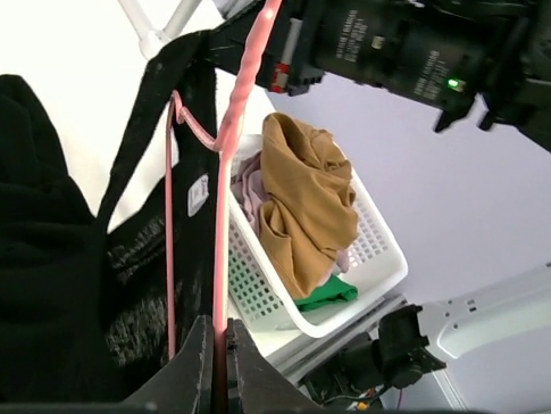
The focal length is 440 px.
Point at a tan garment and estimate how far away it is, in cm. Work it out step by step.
Pixel: (308, 185)
Opposite edges: (260, 207), (353, 207)
Apparent span = 353 - 260 = 93 px
Real span ~ 12.1 cm
Depth = focal length * real span / apparent span = 440 * 12.1 / 93 = 57.2 cm
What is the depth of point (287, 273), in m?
0.496
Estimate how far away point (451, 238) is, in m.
0.829
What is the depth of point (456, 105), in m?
0.292
